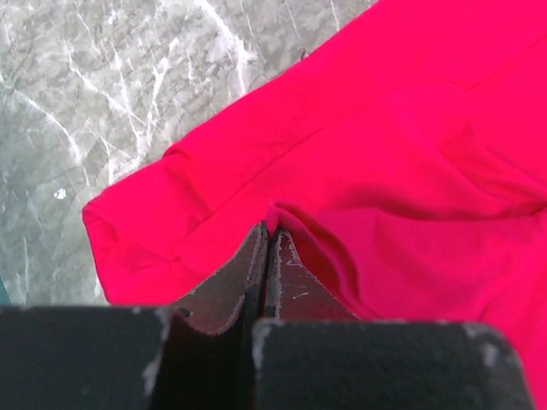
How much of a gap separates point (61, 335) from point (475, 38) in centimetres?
30.0

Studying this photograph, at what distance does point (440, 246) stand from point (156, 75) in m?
0.208

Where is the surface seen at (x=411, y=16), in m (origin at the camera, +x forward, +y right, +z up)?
(0.266, 0.089, 0.122)

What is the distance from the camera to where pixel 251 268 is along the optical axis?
105mm

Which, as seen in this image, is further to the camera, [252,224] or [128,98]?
[128,98]

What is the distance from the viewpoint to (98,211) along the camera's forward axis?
23.9 cm

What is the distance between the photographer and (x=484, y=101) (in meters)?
0.265

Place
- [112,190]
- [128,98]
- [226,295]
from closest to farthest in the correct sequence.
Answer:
[226,295] < [112,190] < [128,98]

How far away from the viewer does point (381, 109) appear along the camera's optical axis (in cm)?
25.8

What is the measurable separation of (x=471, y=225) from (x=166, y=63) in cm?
21.8

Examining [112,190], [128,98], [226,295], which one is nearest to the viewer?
[226,295]

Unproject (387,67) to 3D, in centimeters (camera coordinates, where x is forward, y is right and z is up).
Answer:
(26.2, 7.2, 8.6)

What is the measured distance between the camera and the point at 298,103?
0.257 meters

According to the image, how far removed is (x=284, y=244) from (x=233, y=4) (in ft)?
0.695

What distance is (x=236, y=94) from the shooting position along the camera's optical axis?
273 millimetres

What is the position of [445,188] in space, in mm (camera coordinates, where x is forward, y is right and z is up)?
(253, 104, 10)

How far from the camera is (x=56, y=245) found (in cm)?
26.6

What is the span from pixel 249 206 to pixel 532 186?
0.173 metres

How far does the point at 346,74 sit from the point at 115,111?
0.485 ft

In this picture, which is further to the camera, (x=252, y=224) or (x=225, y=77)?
(x=225, y=77)

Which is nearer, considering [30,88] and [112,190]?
[112,190]

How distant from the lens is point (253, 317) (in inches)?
3.05

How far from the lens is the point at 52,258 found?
0.265m
